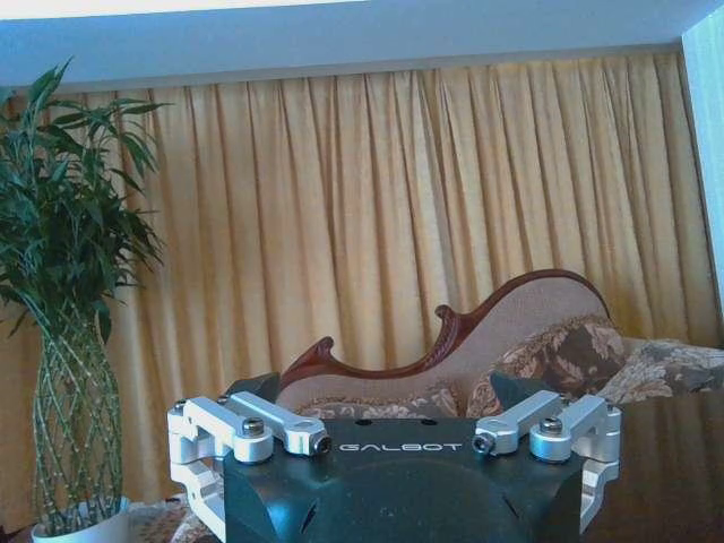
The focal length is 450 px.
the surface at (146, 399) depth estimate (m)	2.402
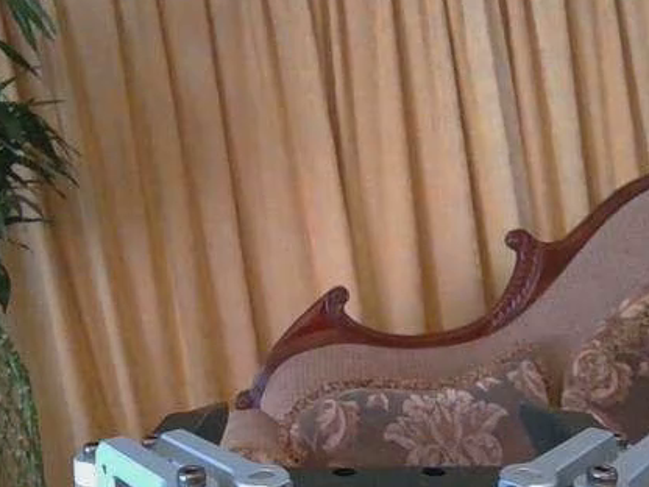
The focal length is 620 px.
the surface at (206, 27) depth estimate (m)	2.273
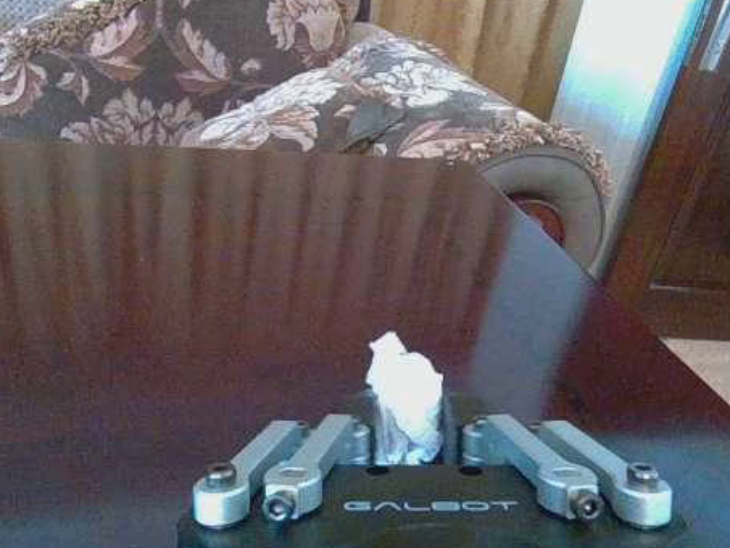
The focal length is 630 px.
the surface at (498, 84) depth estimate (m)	2.380
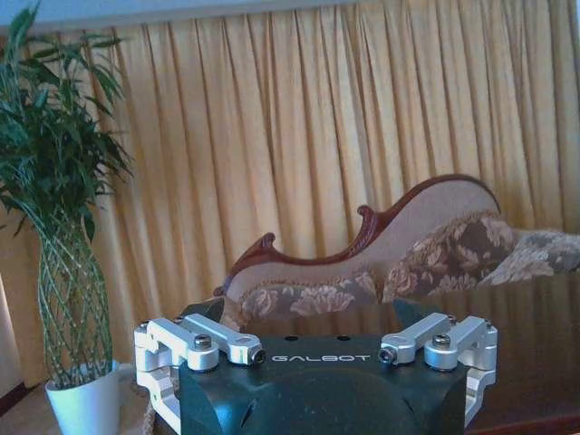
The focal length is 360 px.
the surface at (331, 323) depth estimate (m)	0.761
